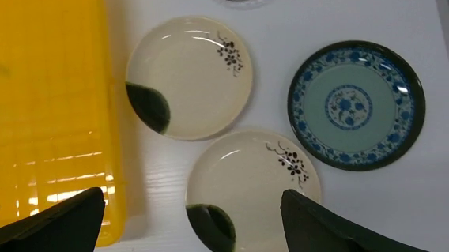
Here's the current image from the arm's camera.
1. If the flowered plate @ column 240, row 178 stays put, which way does the patterned plate @ column 356, row 99 go to reach it, right or left? Answer in JSON.
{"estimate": "left"}
2. To get the patterned plate @ column 356, row 99 to the flowered plate @ column 240, row 178, which way does it have to go in the frame: down or up? Answer in JSON.
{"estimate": "down"}
3. Compared with 8 centimetres, is the patterned plate @ column 356, row 99 narrower? Answer in JSON.
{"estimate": false}
